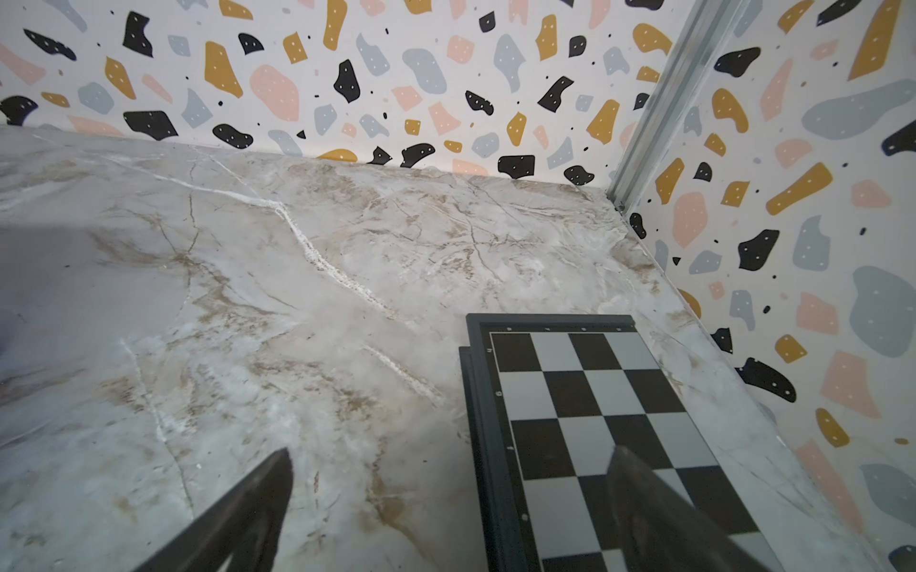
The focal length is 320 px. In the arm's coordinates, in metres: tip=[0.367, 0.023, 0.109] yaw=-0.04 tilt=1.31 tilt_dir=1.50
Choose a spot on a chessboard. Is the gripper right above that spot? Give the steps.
Chessboard: at (595, 396)
Where the gripper would land: (425, 547)
Offset right in the picture: about 0.095 m
Offset up in the picture: about 0.061 m
Picture right, in the arm's axes = (cos(yaw), sin(yaw)) = (cos(-0.04), sin(-0.04)) = (0.999, -0.040)
Picture up, in the arm's axes = (-sin(yaw), cos(yaw)) = (0.040, 0.999)
Move = offset right * picture right + offset up * picture up = 0.095 * (0.999, -0.040) + 0.061 * (0.040, 0.999) = (0.097, 0.057) m
Target = tip + move = (0.367, 0.023) + (0.097, 0.057) = (0.464, 0.080) m
Distance to move = sqrt(0.097^2 + 0.057^2) = 0.113 m
Lined up (within 0.02 m)? 0.113 >= 0.02, so no
